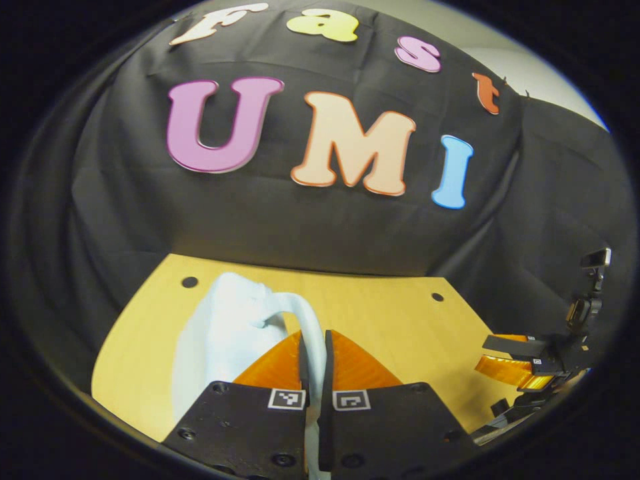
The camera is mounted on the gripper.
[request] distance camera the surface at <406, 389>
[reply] 59 millimetres
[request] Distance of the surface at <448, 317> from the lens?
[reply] 589 millimetres
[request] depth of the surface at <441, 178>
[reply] 593 millimetres
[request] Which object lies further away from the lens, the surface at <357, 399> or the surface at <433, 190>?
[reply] The surface at <433, 190>
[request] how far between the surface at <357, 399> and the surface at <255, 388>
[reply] 40 millimetres
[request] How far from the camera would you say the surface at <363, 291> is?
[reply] 667 millimetres
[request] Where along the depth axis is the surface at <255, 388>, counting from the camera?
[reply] 63 millimetres
